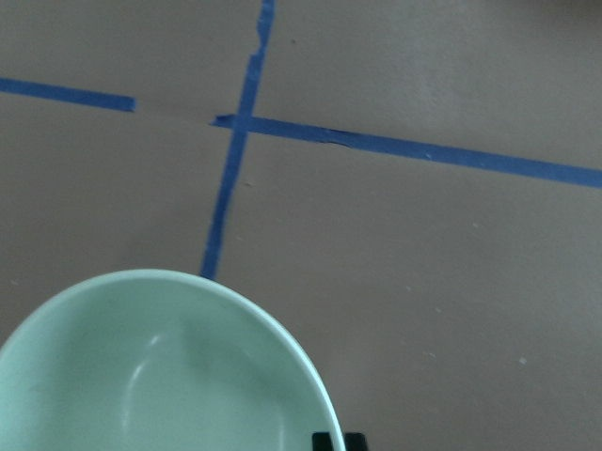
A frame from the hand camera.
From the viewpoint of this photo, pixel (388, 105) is 25.8 centimeters away.
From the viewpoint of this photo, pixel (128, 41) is 28.6 centimeters away.
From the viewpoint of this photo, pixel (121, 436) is 19.8 centimeters away.
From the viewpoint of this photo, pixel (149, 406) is 20.2 centimeters away.
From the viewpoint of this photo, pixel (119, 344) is 19.4 centimeters away.
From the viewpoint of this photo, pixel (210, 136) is 26.8 centimeters away.
